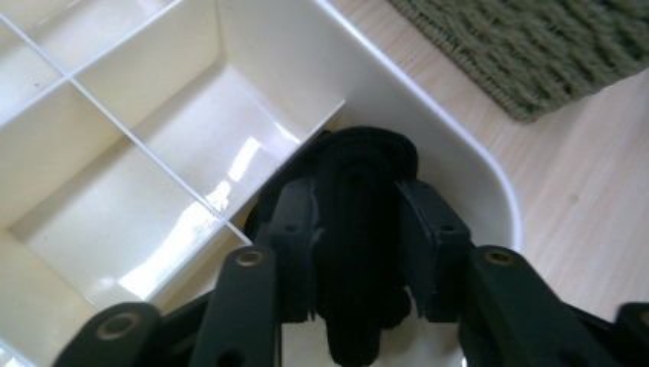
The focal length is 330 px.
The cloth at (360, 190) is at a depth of 7.7 cm.
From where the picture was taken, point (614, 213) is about 19.6 cm away.
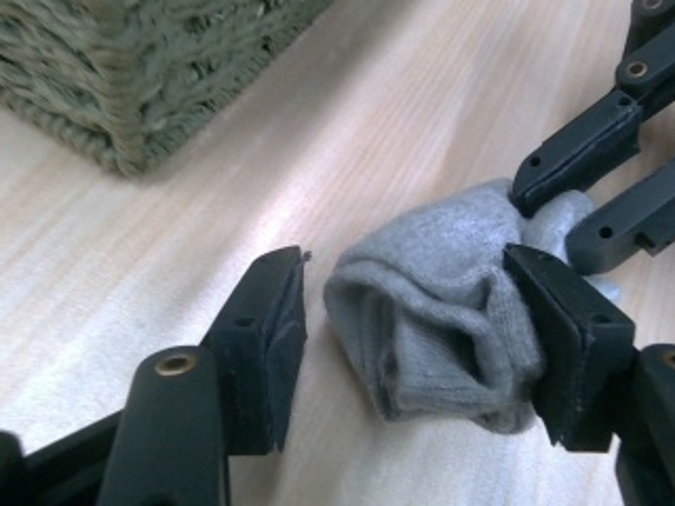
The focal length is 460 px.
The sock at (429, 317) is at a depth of 8.1 cm.
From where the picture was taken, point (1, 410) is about 8.9 cm away.
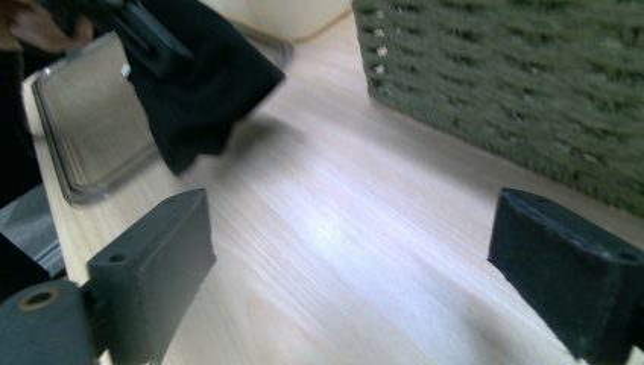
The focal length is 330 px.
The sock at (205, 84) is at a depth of 17.8 cm.
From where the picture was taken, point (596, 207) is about 13.1 cm away.
